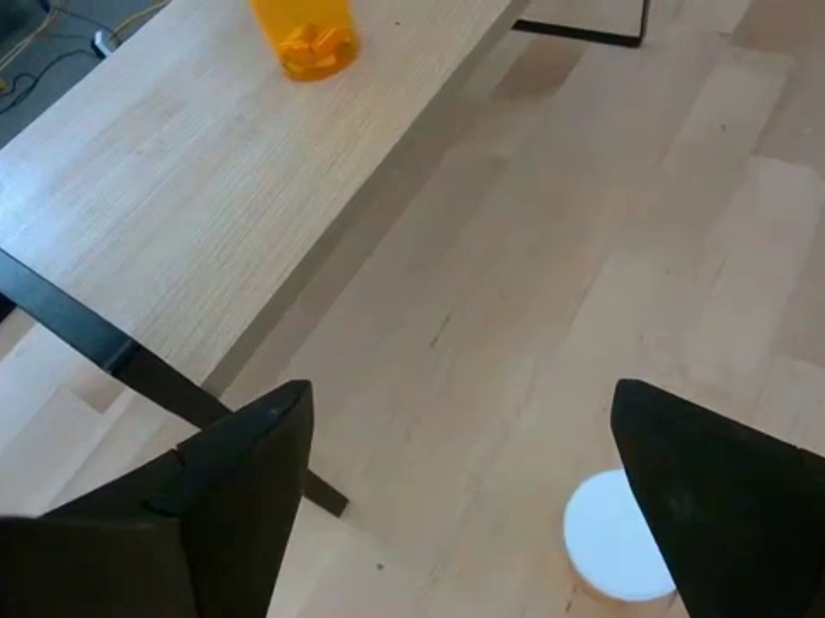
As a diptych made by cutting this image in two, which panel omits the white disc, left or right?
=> left
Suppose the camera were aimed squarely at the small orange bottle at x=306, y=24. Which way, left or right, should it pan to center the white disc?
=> right
